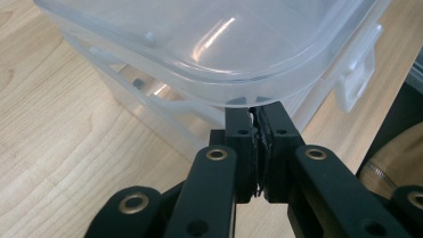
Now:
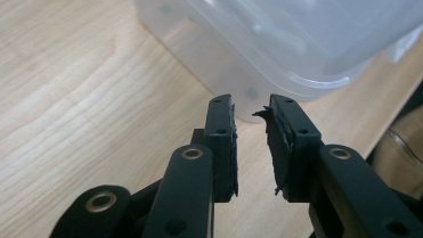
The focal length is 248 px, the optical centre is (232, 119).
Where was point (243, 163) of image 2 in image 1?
hidden
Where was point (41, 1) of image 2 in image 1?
[25, 92]
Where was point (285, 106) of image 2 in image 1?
on the gripper
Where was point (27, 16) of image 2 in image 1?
[12, 107]
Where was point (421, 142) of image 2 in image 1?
[399, 175]
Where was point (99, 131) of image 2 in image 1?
[79, 208]
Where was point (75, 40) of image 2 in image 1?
[56, 123]
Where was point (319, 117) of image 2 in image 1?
hidden
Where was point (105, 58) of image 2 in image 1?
[83, 137]
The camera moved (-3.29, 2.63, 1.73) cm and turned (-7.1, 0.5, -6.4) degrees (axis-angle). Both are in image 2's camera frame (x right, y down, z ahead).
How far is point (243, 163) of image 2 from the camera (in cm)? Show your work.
Same point in image 1: hidden, so can't triangulate
Depth by eye ≈ 22.8 cm
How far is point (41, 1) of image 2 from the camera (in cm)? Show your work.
Same point in image 1: (25, 92)
Lens distortion: small
With the camera's turn undone = (25, 92) rotated by (7.1, -0.5, 6.4) degrees = (22, 36)
Disparity in y = 36 - 1 = 35 px
Pixels from centre = 36 - 119 = -83 px
Depth = (focal length * move down - pixels from centre * move ahead) / disparity = (248 * 2.63 - (-83) * 1.73) / 35 = (652.24 - (-143.59)) / 35 = 795.83 / 35 = 22.7 cm
